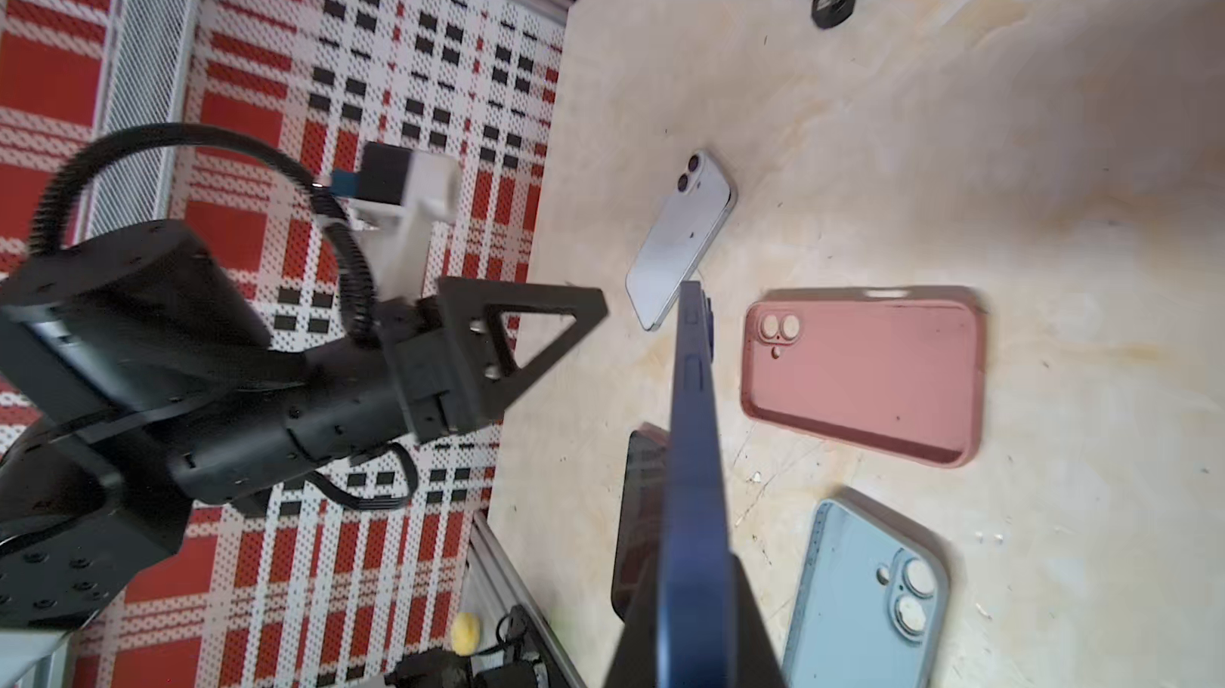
the pink phone case near x=877, y=377 width across: 8.0 centimeters
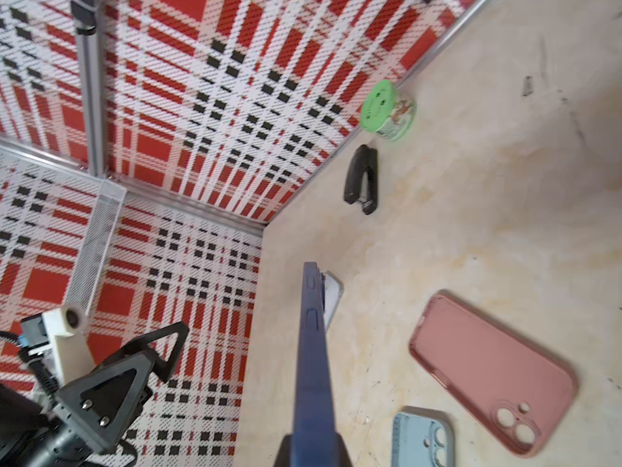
the pink case near x=494, y=370 width across: 7.6 centimeters
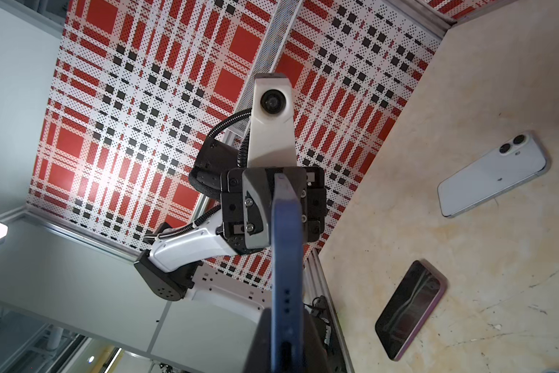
the dark phone near x=421, y=288 width across: 6.5 centimeters
